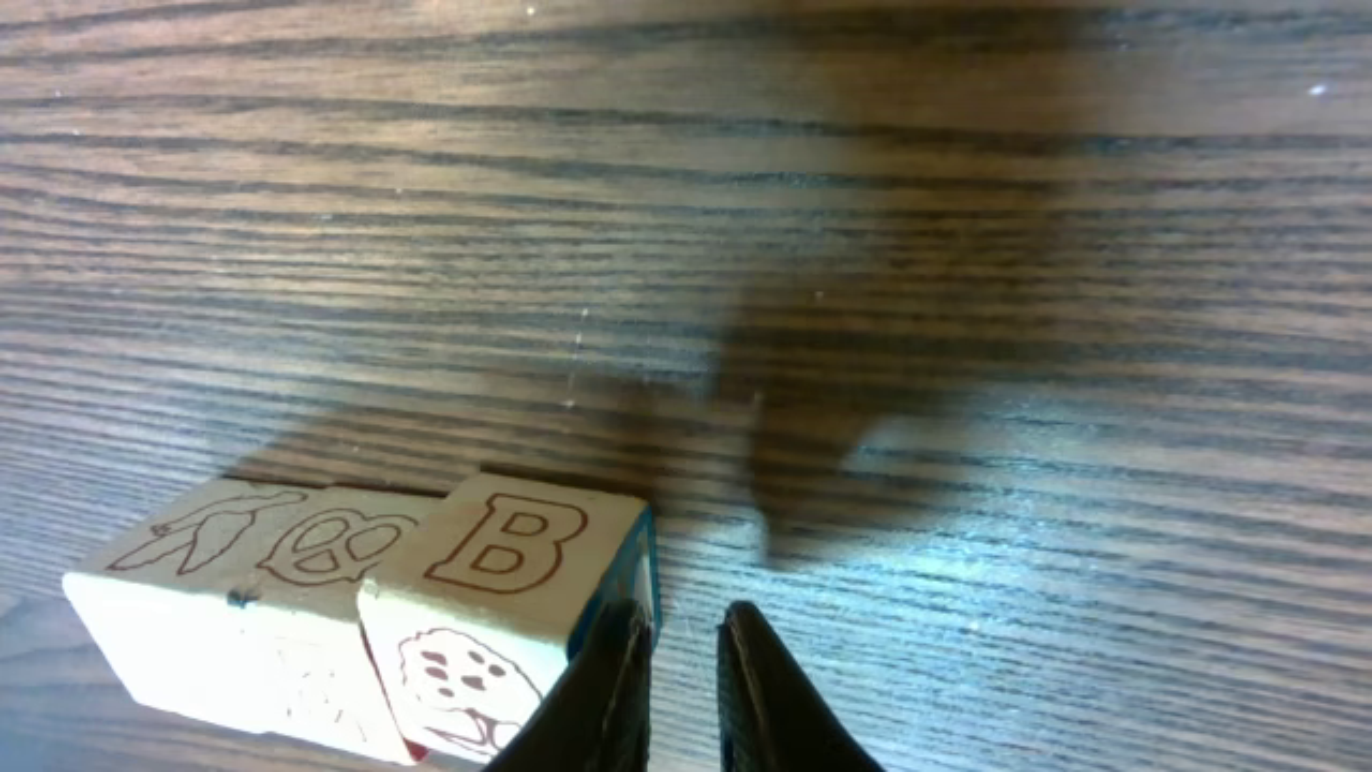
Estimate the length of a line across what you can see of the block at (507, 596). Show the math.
Physical size ≈ 4.3 cm
Edges: (386, 689), (635, 500)
Apparent size = sqrt((635 - 386)^2 + (689 - 500)^2) = 313 px
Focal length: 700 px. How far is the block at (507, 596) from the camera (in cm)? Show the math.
Distance from the camera = focal length * physical size / apparent size = 700 * 4.3 / 313 = 9.6 cm
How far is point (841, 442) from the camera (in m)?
0.09
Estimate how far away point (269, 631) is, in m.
0.10
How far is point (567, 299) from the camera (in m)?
0.10
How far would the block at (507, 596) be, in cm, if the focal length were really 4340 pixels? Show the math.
Distance from the camera = focal length * physical size / apparent size = 4340 * 4.3 / 313 = 59.6 cm
